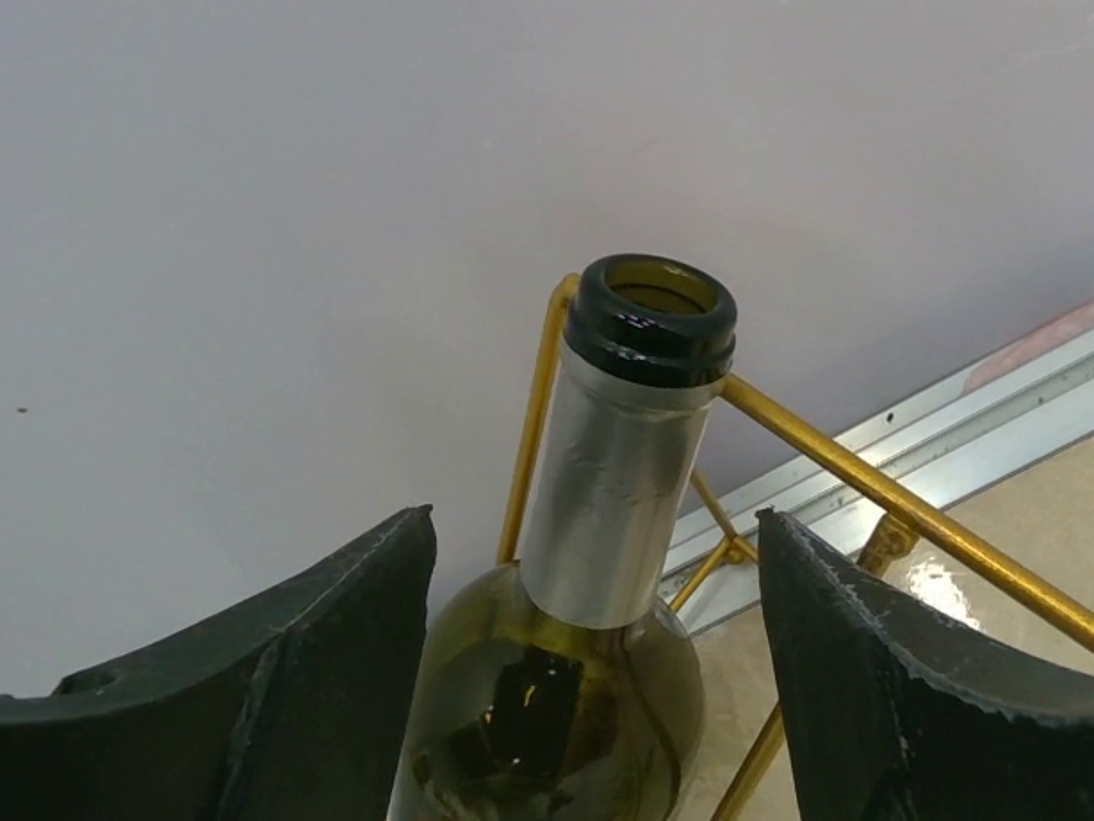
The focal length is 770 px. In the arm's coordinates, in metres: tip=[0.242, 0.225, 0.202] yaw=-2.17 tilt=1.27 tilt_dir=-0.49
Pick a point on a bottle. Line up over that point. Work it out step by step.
Bottle: at (553, 736)
Going straight down, the gripper lands at: (594, 525)
Error right in the image ≈ -0.016 m
Error up in the image ≈ -0.038 m
Image right, in the arm's axes = (cos(yaw), sin(yaw)) = (cos(-2.17), sin(-2.17)) = (-0.564, -0.826)
Image up, in the arm's axes = (-sin(yaw), cos(yaw)) = (0.826, -0.564)
Move = error right * image right + error up * image up = -0.016 * (-0.564, -0.826) + (-0.038) * (0.826, -0.564) = (-0.022, 0.035) m
Goal = tip + move = (0.242, 0.225) + (-0.022, 0.035) = (0.220, 0.260) m
Length of the move = sqrt((-0.022)^2 + 0.035^2) = 0.041 m
Lined up to begin with (within 0.02 m)? 0.041 >= 0.02, so no
